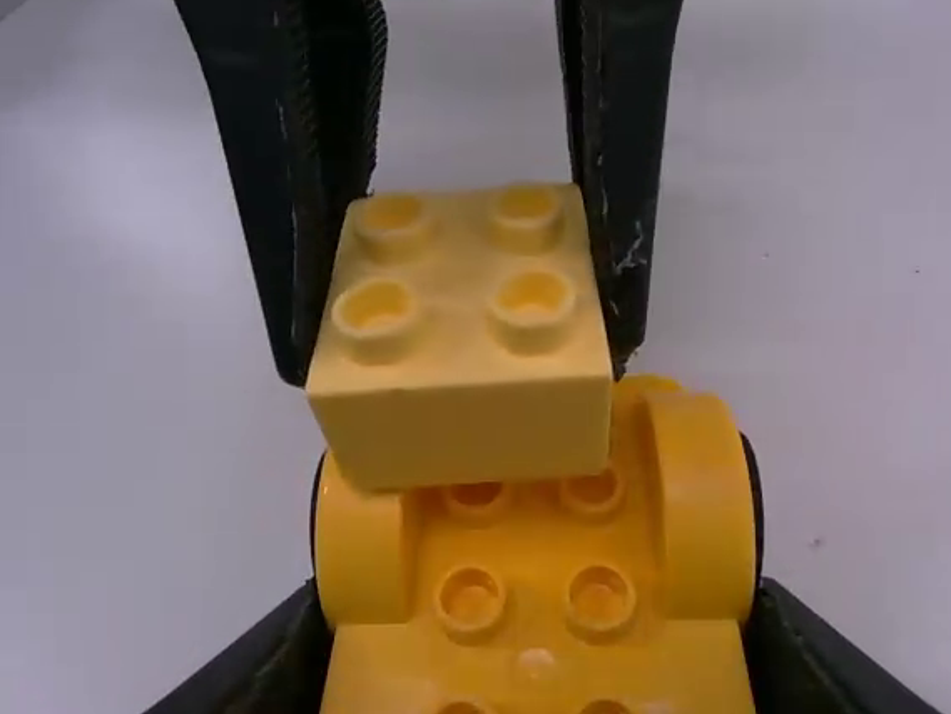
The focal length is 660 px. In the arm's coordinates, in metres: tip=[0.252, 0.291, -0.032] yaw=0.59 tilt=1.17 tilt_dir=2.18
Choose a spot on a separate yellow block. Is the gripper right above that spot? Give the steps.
Separate yellow block: at (462, 368)
Going straight down, the gripper lands at: (541, 621)
Gap right in the picture ≈ -0.007 m
Gap up in the picture ≈ 0.012 m
Picture right, in the arm's axes = (cos(yaw), sin(yaw)) = (cos(0.59), sin(0.59)) = (0.831, 0.556)
Picture up, in the arm's axes = (-sin(yaw), cos(yaw)) = (-0.556, 0.831)
Move = gap right * picture right + gap up * picture up = -0.007 * (0.831, 0.556) + 0.012 * (-0.556, 0.831) = (-0.012, 0.006) m
Target = tip + move = (0.252, 0.291) + (-0.012, 0.006) = (0.240, 0.297) m
Length of the move = sqrt((-0.012)^2 + 0.006^2) = 0.013 m
Lined up (within 0.02 m)? 0.013 < 0.02, so yes
